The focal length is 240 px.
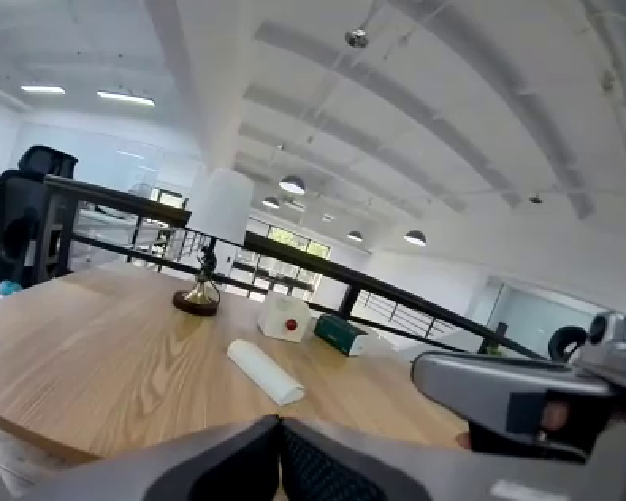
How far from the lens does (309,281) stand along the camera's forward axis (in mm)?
6517

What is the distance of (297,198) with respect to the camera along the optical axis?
22.230 feet

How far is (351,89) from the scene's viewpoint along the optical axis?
11.583ft

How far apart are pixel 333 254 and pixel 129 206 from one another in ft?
20.898

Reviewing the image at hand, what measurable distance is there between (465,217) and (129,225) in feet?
22.254

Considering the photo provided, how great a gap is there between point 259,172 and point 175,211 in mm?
6171

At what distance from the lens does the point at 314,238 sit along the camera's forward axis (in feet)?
23.356

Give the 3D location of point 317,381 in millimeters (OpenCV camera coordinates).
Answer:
(17, 273, 456)

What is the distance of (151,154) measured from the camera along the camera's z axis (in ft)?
14.887

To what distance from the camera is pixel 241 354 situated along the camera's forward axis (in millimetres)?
401

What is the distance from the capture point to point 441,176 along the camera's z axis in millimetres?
4788

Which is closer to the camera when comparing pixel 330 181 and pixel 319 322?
pixel 319 322

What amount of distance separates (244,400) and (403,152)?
507.8 cm

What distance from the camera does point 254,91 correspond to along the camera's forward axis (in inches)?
157.50

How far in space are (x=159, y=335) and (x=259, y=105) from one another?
4975mm

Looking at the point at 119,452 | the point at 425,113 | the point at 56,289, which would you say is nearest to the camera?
the point at 119,452

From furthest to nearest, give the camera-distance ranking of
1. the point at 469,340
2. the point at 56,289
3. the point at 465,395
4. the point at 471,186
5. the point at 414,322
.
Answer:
the point at 414,322 > the point at 471,186 > the point at 469,340 > the point at 56,289 > the point at 465,395

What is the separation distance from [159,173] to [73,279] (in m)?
5.506

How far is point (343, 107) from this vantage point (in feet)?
12.883

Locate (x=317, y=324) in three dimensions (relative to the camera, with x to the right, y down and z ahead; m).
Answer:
(0.020, 0.247, 0.783)

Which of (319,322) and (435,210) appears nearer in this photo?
(319,322)

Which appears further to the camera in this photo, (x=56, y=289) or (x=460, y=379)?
(x=56, y=289)

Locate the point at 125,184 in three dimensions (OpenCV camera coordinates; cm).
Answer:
(-397.9, -164.0, 432.1)
